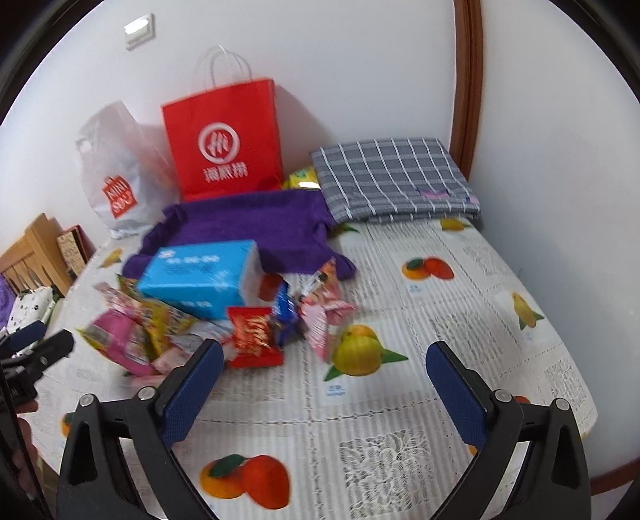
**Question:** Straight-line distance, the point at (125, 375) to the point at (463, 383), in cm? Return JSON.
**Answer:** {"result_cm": 33.4}

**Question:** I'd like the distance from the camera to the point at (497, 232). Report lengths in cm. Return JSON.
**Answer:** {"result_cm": 50.4}

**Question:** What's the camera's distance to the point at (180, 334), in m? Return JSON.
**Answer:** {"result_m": 0.238}

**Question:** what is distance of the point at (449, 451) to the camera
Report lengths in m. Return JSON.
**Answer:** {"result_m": 0.153}

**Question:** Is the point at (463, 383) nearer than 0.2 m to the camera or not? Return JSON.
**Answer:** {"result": true}

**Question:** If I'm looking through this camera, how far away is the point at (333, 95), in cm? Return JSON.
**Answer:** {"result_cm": 45.8}

